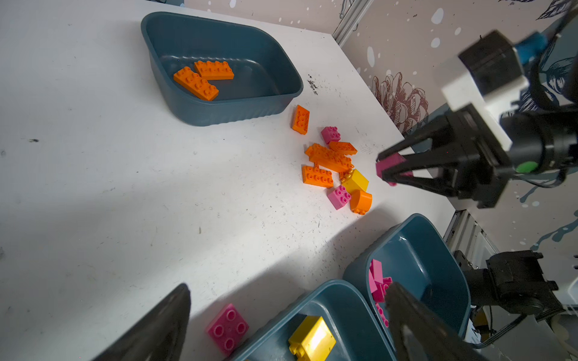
On the image's horizontal axis, does the pink brick at pixel (340, 197) fall left or right of the orange brick at pixel (217, 70)?
Answer: right
Please say whether the pink brick at pixel (340, 197) appears left or right of the pink lego at pixel (227, 327) in the photo.
Answer: right
Which direction on screen, down or up, brings the pink brick at pixel (340, 197) to the orange brick at pixel (217, 70)?
Answer: up
